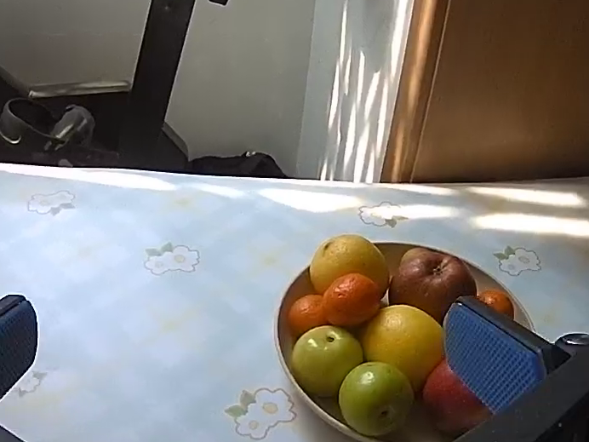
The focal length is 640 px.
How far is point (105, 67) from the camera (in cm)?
123.6
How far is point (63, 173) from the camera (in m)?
0.620
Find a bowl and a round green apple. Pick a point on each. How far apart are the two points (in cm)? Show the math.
Bowl: pixel (418, 438), depth ≈ 36.9 cm
Round green apple: pixel (328, 353), depth ≈ 39.0 cm
Offset across the image ≈ 8.0 cm
Depth offset = 39.0 - 36.9 = 2.1 cm
Total distance = √(offset across the image² + depth offset²) = √(8.0² + 2.1²) = 8.3 cm
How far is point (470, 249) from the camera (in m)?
0.544
